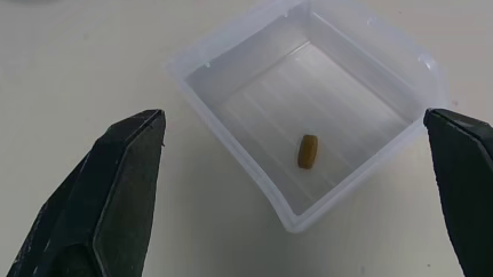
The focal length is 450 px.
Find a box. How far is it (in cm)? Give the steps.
Location: (303, 112)
Edge pixels: (228, 151), (391, 26)
Span in pixels = √((391 − 228)² + (151 − 26)²) = 205 px
Physical span ≈ 13.4 cm
Depth = focal length × physical span / span in pixels = 450 × 13.4 / 205 = 29.4 cm
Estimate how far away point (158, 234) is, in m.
0.24
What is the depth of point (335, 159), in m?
0.25
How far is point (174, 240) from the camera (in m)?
0.24
